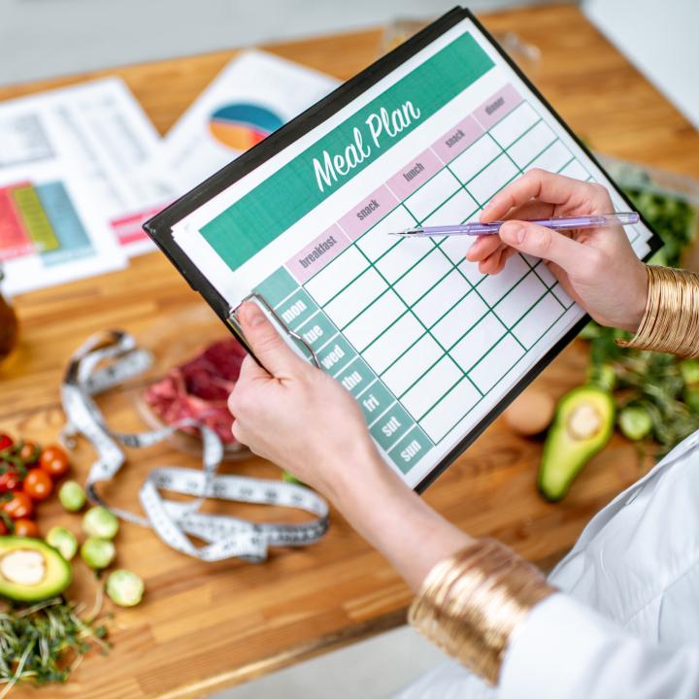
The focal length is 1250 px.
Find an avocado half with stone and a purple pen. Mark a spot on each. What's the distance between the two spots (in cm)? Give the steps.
Avocado half with stone: pixel (575, 438), depth: about 106.2 cm
Purple pen: pixel (541, 221), depth: about 83.0 cm
Gap across the image: about 17.3 cm
Depth gap = 106.2 - 83.0 = 23.2 cm
Total distance = sqrt(gap across the image^2 + depth gap^2) = sqrt(17.3^2 + 23.2^2) = 28.9 cm
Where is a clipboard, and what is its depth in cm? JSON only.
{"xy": [318, 120], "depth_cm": 81.8}
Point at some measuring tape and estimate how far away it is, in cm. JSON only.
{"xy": [197, 483], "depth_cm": 101.7}
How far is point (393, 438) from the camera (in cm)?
81.3
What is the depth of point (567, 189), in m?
0.855
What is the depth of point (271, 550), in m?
0.996
